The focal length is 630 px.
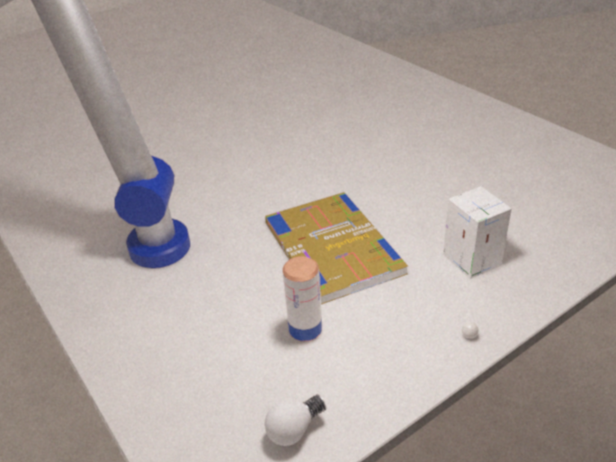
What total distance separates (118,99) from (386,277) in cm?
51.7

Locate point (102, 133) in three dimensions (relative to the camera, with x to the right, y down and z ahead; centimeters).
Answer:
(-32.3, -15.3, 98.6)

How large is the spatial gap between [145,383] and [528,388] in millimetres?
1197

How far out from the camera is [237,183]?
1.331 meters

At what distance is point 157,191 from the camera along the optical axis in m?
1.044

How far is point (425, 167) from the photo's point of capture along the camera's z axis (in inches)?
52.72

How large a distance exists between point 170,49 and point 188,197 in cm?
81.0

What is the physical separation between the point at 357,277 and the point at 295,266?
0.177 metres

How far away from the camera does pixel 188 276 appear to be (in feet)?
3.647

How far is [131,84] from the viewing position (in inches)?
68.74

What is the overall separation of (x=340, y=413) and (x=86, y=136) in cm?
100.1

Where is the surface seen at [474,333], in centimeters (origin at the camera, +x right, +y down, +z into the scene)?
(24.7, 15.2, 95.2)

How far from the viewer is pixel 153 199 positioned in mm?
1045

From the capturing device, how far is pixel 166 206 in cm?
107.3

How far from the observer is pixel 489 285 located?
105.4 cm

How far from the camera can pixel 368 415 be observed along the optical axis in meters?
0.870

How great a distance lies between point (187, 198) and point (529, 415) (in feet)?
3.515

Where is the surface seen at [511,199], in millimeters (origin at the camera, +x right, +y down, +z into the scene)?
(392, -60, 1234)
